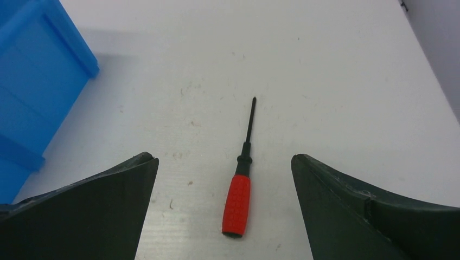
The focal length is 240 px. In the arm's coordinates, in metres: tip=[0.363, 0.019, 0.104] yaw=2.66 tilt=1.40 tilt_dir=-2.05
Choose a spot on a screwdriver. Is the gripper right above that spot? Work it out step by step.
Screwdriver: pixel (237, 204)
Where the gripper would land: (227, 195)
Offset right in the image ≈ 0.010 m
Offset up in the image ≈ -0.010 m
Image right, in the arm's axes = (cos(yaw), sin(yaw)) = (cos(2.66), sin(2.66)) = (-0.886, 0.463)
Image up, in the arm's axes = (-sin(yaw), cos(yaw)) = (-0.463, -0.886)
Move = offset right × image right + offset up × image up = 0.010 × (-0.886, 0.463) + (-0.010) × (-0.463, -0.886) = (-0.004, 0.013) m
Target = tip + move = (0.363, 0.019) + (-0.004, 0.013) = (0.359, 0.032) m
Distance to move = √((-0.004)² + 0.013²) = 0.014 m
Lined up (within 0.02 m)? 0.014 < 0.02, so yes
